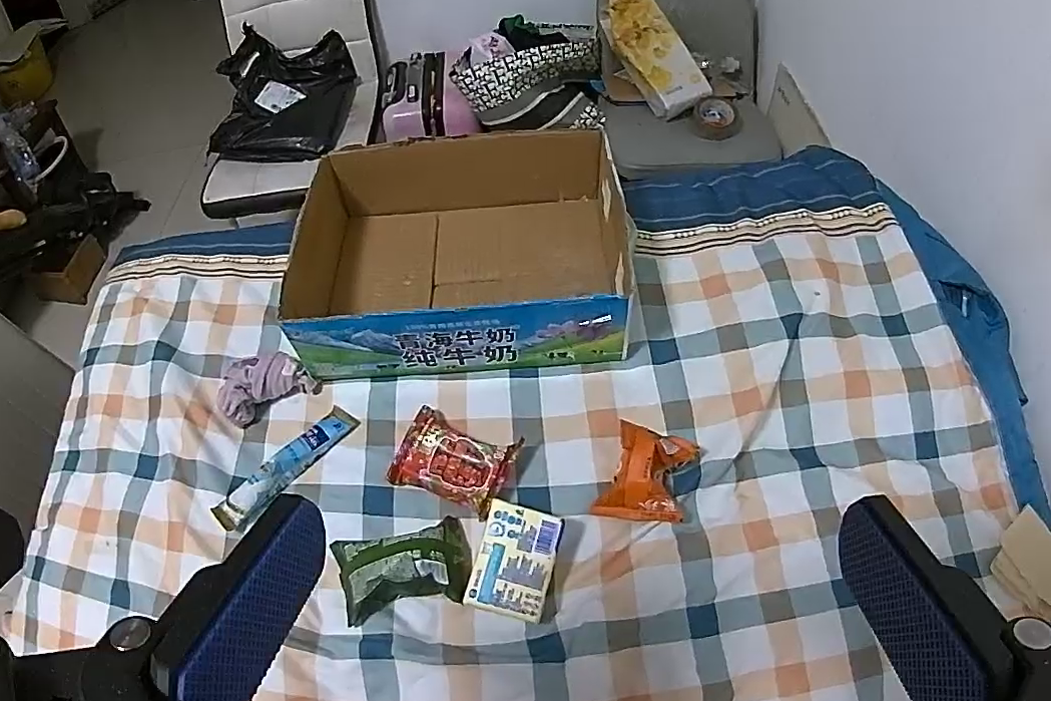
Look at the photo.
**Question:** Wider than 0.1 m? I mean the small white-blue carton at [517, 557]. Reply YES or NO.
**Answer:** NO

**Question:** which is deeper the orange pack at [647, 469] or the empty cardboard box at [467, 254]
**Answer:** The empty cardboard box is the more distant one.

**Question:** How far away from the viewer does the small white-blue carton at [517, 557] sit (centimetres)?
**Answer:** The small white-blue carton at [517, 557] sits about 48.5 cm away.

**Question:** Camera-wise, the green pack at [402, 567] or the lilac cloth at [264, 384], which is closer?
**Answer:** It looks like the green pack is nearer.

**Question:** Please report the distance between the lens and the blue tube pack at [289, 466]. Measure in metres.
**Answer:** 0.553 m, roughly.

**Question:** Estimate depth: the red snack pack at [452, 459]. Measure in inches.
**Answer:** Estimated at 21.8 in.

